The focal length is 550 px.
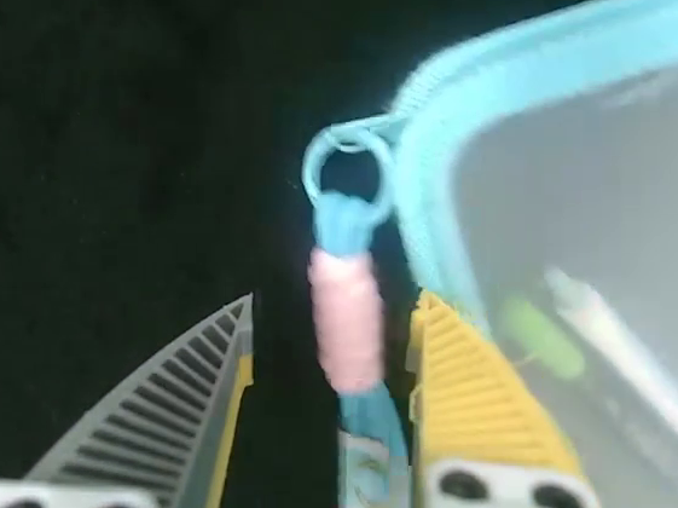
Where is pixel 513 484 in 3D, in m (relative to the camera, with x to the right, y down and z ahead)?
(0.024, 0.032, 0.079)

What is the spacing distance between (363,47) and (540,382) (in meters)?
0.103

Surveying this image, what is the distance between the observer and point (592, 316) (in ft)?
0.508

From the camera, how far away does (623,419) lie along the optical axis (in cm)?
16.4

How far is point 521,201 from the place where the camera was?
14.4 centimetres

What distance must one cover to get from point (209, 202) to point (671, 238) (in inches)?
4.86

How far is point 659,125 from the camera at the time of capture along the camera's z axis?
142 millimetres

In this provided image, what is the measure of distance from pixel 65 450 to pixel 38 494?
0.036 feet

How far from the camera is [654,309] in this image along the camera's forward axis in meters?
0.156

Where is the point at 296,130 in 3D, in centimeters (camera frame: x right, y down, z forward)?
(-1.1, -3.2, 13.9)

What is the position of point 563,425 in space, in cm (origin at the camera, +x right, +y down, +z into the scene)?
(6.4, 4.9, 16.1)

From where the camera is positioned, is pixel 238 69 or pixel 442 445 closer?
pixel 442 445

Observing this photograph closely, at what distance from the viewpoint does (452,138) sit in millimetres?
137

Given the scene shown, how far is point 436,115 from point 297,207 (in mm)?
42

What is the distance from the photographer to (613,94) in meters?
0.139

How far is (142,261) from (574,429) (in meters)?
0.130

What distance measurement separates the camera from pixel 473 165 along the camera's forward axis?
140 mm

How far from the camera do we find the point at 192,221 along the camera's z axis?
0.473 feet

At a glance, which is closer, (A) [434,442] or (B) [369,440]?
(A) [434,442]
